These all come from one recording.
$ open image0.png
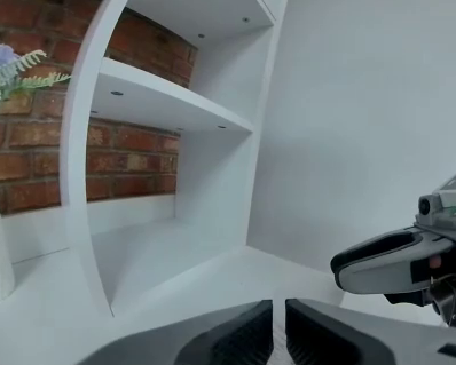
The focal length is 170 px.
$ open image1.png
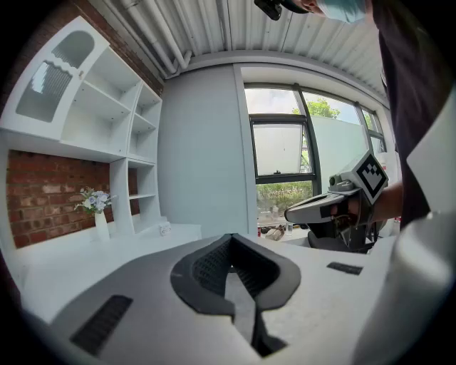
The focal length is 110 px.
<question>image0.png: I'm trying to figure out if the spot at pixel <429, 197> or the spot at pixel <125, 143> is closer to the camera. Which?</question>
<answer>The spot at pixel <429, 197></answer>
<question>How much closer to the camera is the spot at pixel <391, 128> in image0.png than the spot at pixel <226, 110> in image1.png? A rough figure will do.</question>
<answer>0.68 meters</answer>
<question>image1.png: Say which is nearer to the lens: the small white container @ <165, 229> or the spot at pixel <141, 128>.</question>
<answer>The small white container @ <165, 229></answer>
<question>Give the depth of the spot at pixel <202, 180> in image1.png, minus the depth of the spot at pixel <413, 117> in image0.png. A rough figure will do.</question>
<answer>0.75 meters</answer>
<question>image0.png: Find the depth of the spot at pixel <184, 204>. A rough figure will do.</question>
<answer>Around 0.46 meters</answer>
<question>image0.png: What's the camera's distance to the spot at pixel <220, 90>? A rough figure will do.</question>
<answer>Around 0.39 meters</answer>
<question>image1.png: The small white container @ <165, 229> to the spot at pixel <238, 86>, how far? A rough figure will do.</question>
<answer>Around 1.63 meters</answer>
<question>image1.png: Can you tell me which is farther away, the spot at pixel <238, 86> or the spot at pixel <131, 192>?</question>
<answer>The spot at pixel <238, 86></answer>
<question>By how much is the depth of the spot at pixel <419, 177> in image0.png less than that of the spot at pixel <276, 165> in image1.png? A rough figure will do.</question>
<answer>1.00 meters</answer>
